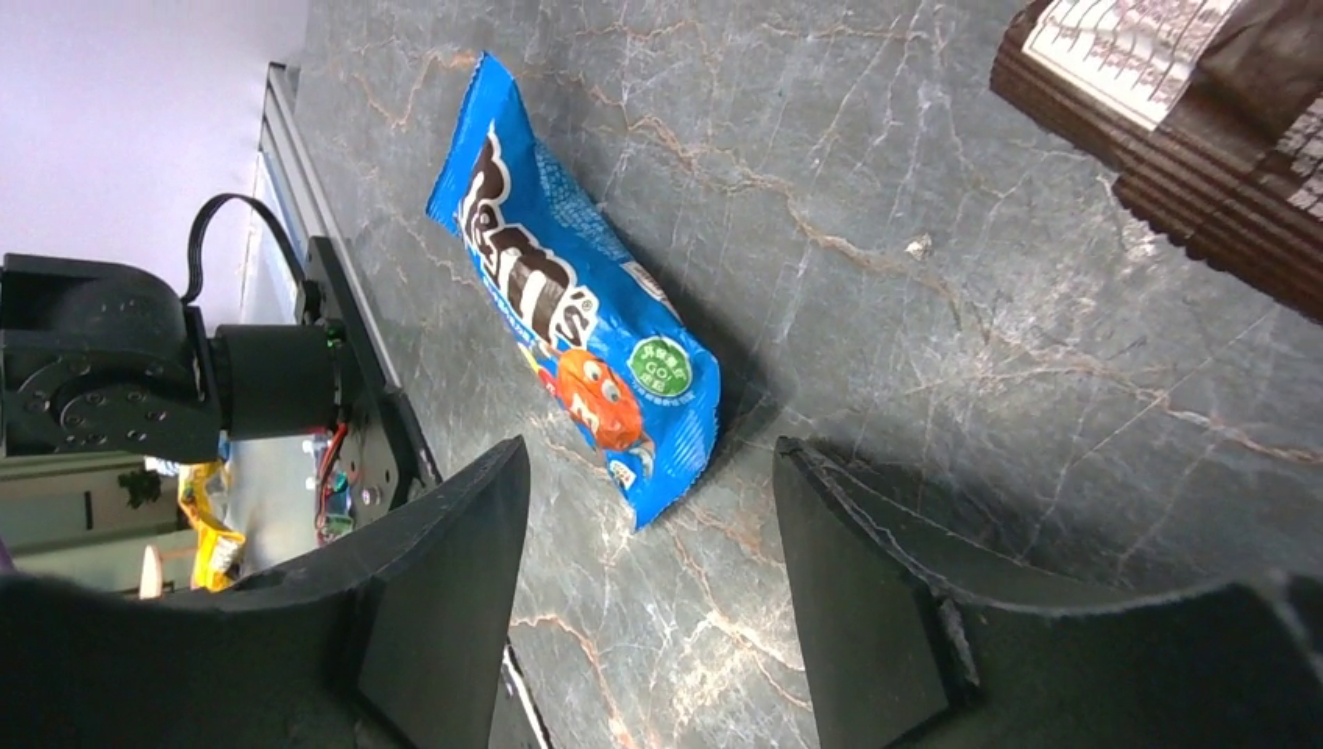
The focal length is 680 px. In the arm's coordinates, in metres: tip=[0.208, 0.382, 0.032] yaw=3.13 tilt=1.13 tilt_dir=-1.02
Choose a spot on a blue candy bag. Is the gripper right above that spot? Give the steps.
Blue candy bag: at (618, 359)
Spot straight below the gripper: (712, 445)
Gap right in the image: about -0.020 m
Gap up in the image: about 0.021 m
Image right, in the arm's axes = (cos(yaw), sin(yaw)) = (cos(3.13), sin(3.13)) = (-1.000, 0.012)
Image up, in the arm's axes = (-sin(yaw), cos(yaw)) = (-0.012, -1.000)
Move = gap right * image right + gap up * image up = -0.020 * (-1.000, 0.012) + 0.021 * (-0.012, -1.000) = (0.020, -0.021) m
New position = tip + move = (0.208, 0.382) + (0.020, -0.021) = (0.228, 0.361) m
Distance to move = sqrt(0.020^2 + (-0.021)^2) = 0.029 m
Lined up (within 0.02 m)? 0.029 >= 0.02, so no
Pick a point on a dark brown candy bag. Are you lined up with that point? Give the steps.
Dark brown candy bag: at (1174, 85)
Spot straight below the gripper: (712, 445)
Gap right in the image: about 0.091 m
Gap up in the image: about 0.055 m
Image right, in the arm's axes = (cos(yaw), sin(yaw)) = (cos(3.13), sin(3.13)) = (-1.000, 0.012)
Image up, in the arm's axes = (-sin(yaw), cos(yaw)) = (-0.012, -1.000)
Move = gap right * image right + gap up * image up = 0.091 * (-1.000, 0.012) + 0.055 * (-0.012, -1.000) = (-0.092, -0.054) m
New position = tip + move = (0.208, 0.382) + (-0.092, -0.054) = (0.116, 0.328) m
Distance to move = sqrt((-0.092)^2 + (-0.054)^2) = 0.107 m
Lined up (within 0.02 m)? 0.107 >= 0.02, so no
